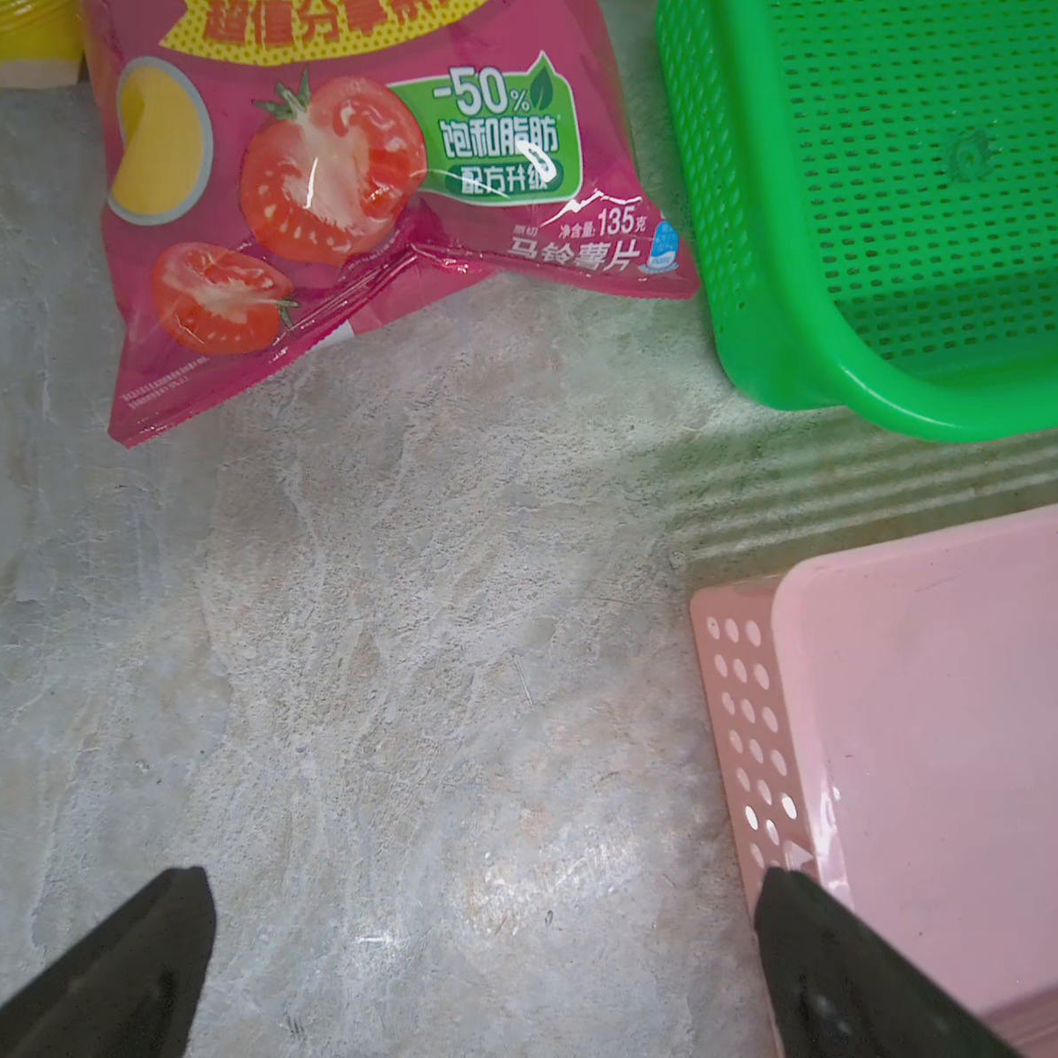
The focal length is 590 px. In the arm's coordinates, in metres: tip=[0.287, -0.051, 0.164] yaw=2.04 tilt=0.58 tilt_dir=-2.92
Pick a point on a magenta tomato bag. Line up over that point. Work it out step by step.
Magenta tomato bag: pixel (340, 210)
Where the gripper would land: (430, 716)
Gap right in the picture: about -0.034 m
Gap up in the picture: about 0.148 m
Picture right, in the arm's axes = (cos(yaw), sin(yaw)) = (cos(2.04), sin(2.04)) = (-0.452, 0.892)
Picture up, in the arm's axes = (-sin(yaw), cos(yaw)) = (-0.892, -0.452)
Move = gap right * picture right + gap up * picture up = -0.034 * (-0.452, 0.892) + 0.148 * (-0.892, -0.452) = (-0.117, -0.097) m
New position = tip + move = (0.287, -0.051) + (-0.117, -0.097) = (0.170, -0.148) m
Length of the move = sqrt((-0.117)^2 + (-0.097)^2) = 0.152 m
Lined up to begin with (within 0.02 m)? 0.152 >= 0.02, so no
